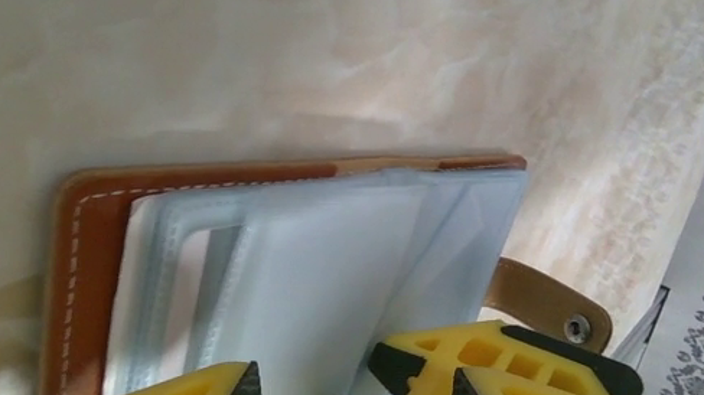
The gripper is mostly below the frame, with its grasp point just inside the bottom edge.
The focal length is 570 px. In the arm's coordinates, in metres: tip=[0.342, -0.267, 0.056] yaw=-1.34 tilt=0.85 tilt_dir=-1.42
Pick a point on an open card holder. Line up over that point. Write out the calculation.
Open card holder: pixel (82, 267)
Going straight down, the gripper lands at: (242, 309)
Error right in the image ≈ -0.025 m
Error up in the image ≈ 0.021 m
Image right, in the arm's axes = (cos(yaw), sin(yaw)) = (cos(-1.34), sin(-1.34)) = (0.229, -0.973)
Image up, in the arm's axes = (-sin(yaw), cos(yaw)) = (0.973, 0.229)
Move = error right × image right + error up × image up = -0.025 × (0.229, -0.973) + 0.021 × (0.973, 0.229) = (0.015, 0.029) m
Target = tip + move = (0.342, -0.267) + (0.015, 0.029) = (0.357, -0.238) m
Length of the move = √(0.015² + 0.029²) = 0.033 m
Lined up before the move (within 0.02 m)? 0.033 ≥ 0.02, so no
